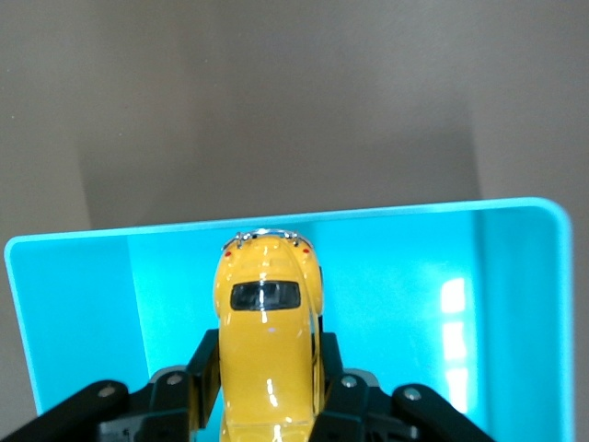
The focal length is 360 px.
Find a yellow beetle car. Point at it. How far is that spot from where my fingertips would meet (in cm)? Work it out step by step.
Where the fingertips would meet: at (273, 352), depth: about 16.4 cm
Yellow beetle car: at (268, 345), depth: about 13.8 cm
Forward = object depth - fingertip depth = 13.8 - 16.4 = -2.6 cm
Right of the fingertips: about 0.0 cm
Down from the fingertips: about -1.2 cm
Distance = sqrt(forward^2 + right^2 + down^2) = sqrt((-2.6)^2 + 0.0^2 + (-1.2)^2) = 2.9 cm
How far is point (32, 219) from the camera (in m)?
0.355
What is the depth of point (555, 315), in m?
0.158
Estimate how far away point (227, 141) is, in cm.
29.1
